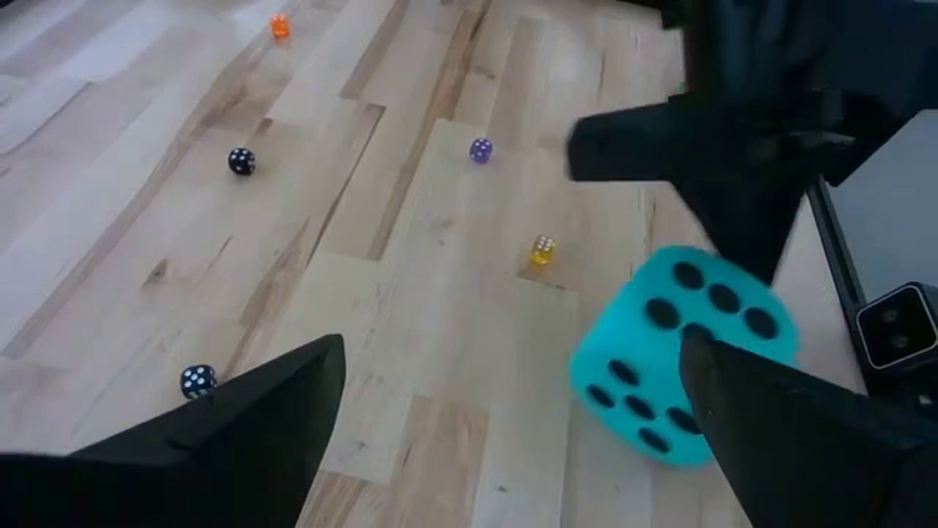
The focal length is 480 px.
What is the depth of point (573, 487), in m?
0.24
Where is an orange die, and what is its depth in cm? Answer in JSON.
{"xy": [285, 30], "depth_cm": 44.2}
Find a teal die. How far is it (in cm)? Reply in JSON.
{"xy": [689, 294], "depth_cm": 22.1}
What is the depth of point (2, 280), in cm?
27.3
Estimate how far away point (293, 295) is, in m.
0.29
